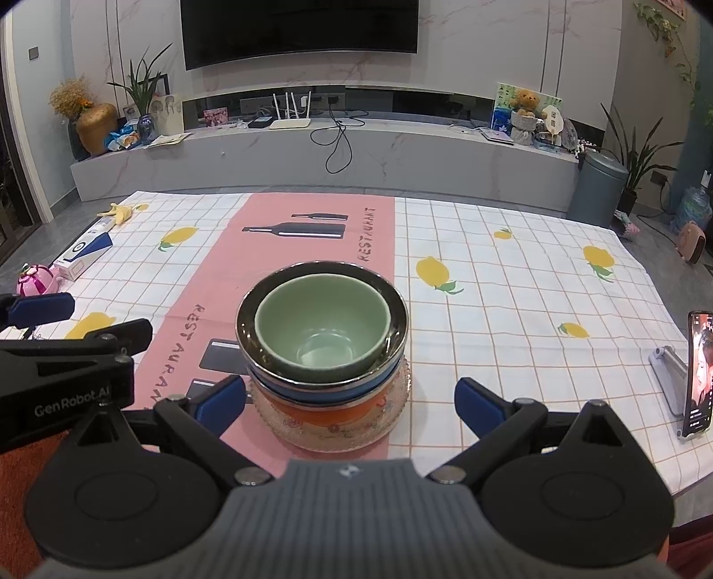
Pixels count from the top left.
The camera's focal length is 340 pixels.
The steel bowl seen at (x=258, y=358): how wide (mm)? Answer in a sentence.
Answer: The steel bowl seen at (x=258, y=358) is approximately 118 millimeters in width.
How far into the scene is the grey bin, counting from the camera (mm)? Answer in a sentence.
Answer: The grey bin lies at roughly 1115 millimeters from the camera.
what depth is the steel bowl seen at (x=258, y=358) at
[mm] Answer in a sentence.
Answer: Along the camera's viewing axis, the steel bowl seen at (x=258, y=358) is 205 millimeters out.
